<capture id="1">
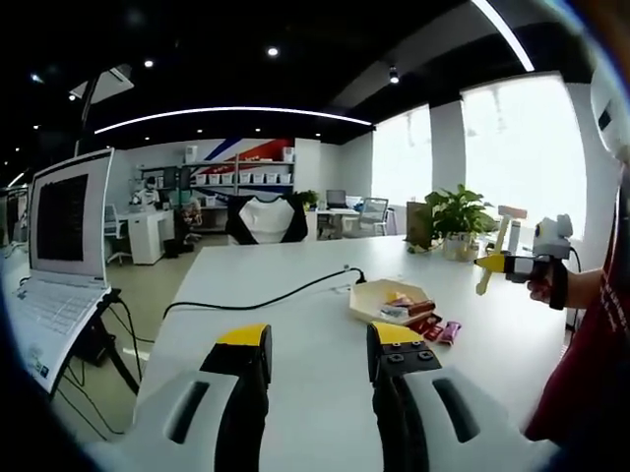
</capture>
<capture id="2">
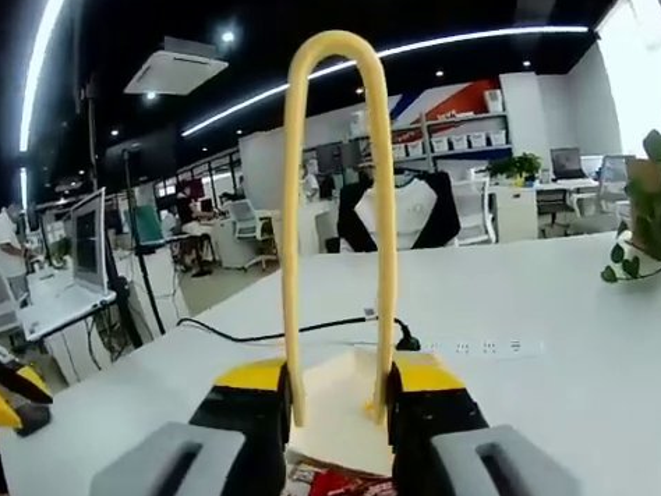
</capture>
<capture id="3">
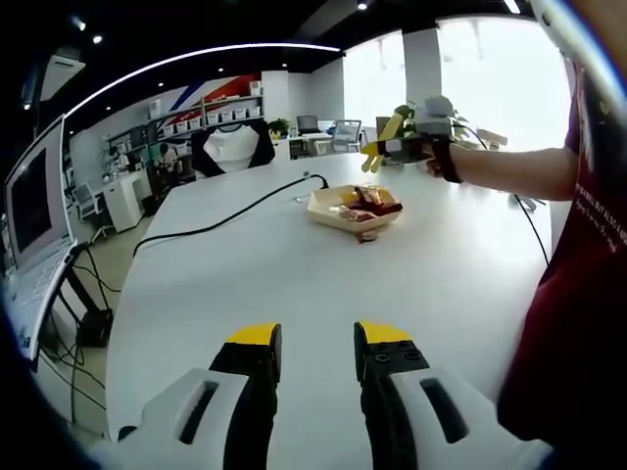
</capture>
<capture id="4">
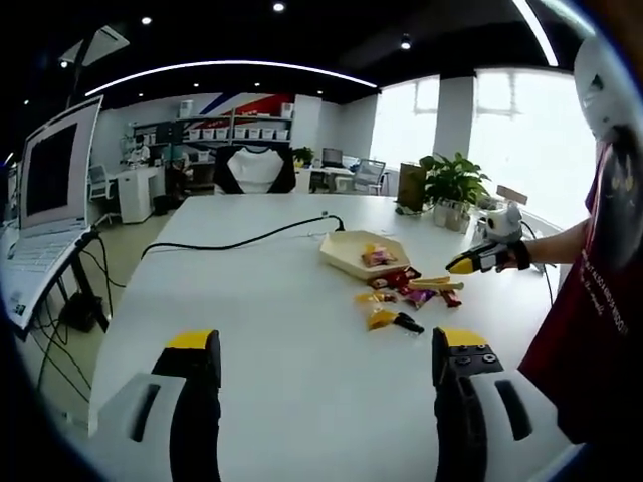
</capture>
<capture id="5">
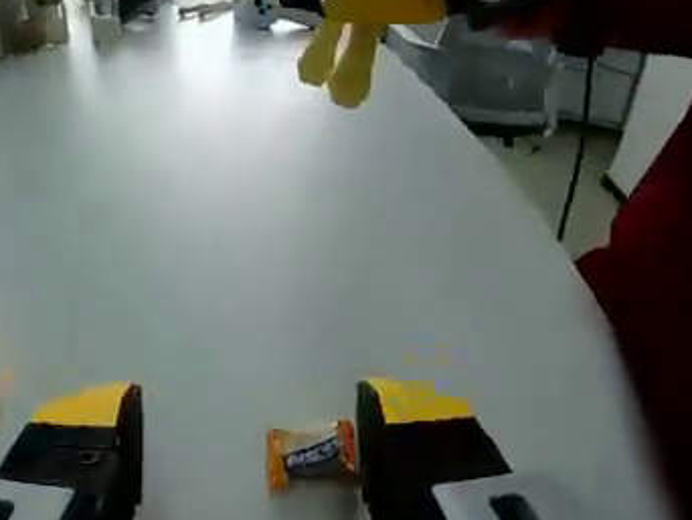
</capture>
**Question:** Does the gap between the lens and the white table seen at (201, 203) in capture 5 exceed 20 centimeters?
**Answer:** Yes.

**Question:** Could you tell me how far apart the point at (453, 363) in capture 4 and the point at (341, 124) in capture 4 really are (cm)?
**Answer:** 563.2 centimeters.

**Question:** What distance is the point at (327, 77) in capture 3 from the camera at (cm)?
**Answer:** 367.0 centimeters.

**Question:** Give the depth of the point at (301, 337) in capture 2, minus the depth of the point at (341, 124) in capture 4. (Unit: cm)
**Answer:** -430.9 centimeters.

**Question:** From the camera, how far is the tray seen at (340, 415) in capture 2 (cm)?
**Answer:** 30.7 centimeters.

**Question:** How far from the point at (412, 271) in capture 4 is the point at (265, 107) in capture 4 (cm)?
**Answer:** 511.5 centimeters.

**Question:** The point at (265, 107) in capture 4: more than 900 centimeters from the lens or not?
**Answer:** No.

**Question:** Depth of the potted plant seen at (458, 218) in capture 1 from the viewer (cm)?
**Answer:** 83.1 centimeters.

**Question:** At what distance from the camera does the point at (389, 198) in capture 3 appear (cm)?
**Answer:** 46.6 centimeters.

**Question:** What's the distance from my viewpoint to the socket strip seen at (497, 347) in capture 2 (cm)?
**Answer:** 36.7 centimeters.

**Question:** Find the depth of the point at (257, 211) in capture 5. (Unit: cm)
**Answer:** 27.3 centimeters.

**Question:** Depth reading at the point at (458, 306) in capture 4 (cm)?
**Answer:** 34.1 centimeters.

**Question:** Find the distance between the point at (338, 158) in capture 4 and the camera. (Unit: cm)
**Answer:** 324.6 centimeters.

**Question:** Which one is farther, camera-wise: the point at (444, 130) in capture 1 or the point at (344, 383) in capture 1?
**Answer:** The point at (444, 130) in capture 1.

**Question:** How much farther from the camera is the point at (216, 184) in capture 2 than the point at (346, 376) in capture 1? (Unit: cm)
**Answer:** 505.1 centimeters.

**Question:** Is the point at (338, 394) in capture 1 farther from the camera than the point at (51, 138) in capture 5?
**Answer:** No.

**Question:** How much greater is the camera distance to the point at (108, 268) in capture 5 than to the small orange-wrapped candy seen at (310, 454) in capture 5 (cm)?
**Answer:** 5.5 centimeters.

